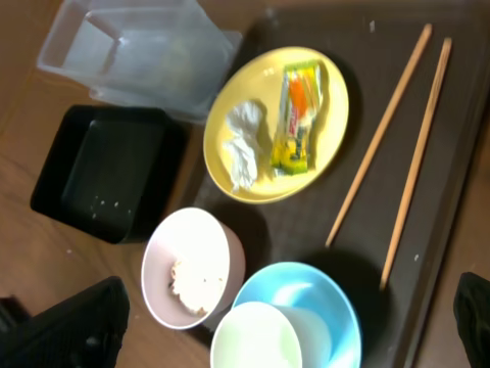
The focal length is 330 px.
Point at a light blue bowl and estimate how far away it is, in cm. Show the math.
Location: (289, 284)
Edge pixels: (254, 274), (360, 342)
Span in pixels = sqrt((360 - 254)^2 + (342 - 274)^2) = 126 px
Physical span: about 10.5 cm
Depth = focal length * physical span / span in pixels = 330 * 10.5 / 126 = 27.5 cm
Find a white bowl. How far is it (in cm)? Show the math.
Location: (193, 239)
Edge pixels: (149, 309), (229, 229)
Span in pixels = sqrt((229 - 149)^2 + (309 - 229)^2) = 113 px
Physical span: about 12.5 cm
Depth = focal length * physical span / span in pixels = 330 * 12.5 / 113 = 36.5 cm
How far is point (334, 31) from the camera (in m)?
0.383
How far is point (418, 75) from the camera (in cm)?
32.0
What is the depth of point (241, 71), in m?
0.406
